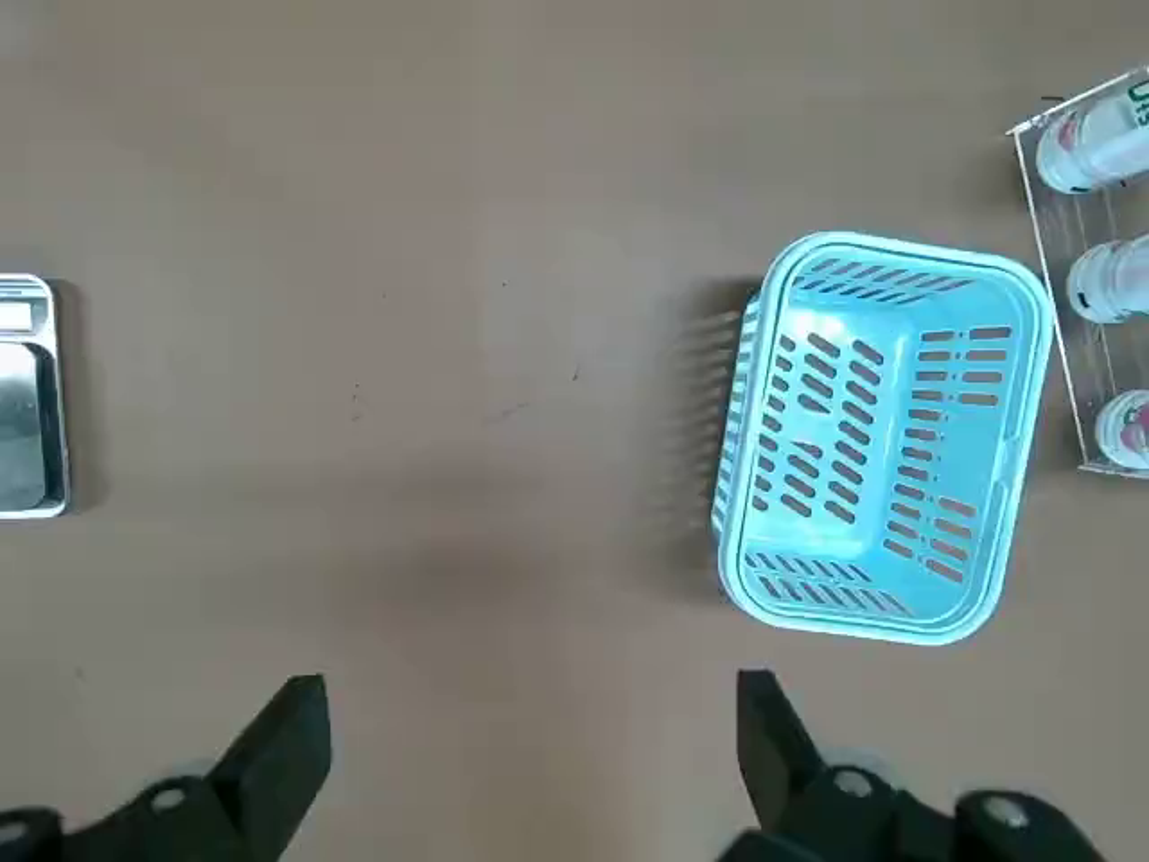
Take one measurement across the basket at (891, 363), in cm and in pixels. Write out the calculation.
Real size ≈ 27.2 cm
Edge pixels: (846, 633), (911, 243)
Size in the image = √((911 - 846)² + (633 - 243)²) = 395 px
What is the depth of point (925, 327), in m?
0.586
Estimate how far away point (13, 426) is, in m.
0.582
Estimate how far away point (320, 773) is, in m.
0.133
